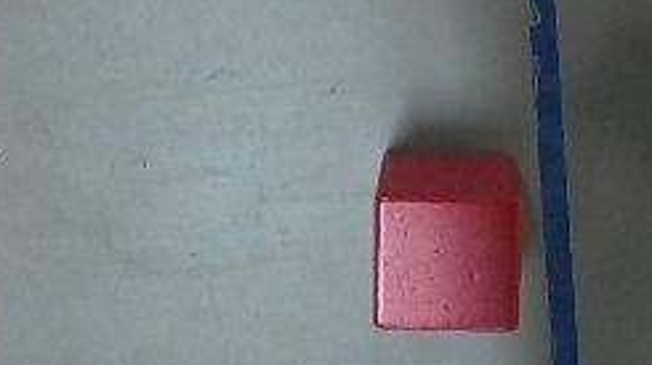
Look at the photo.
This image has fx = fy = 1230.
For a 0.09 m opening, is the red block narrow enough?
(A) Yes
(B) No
(A) Yes
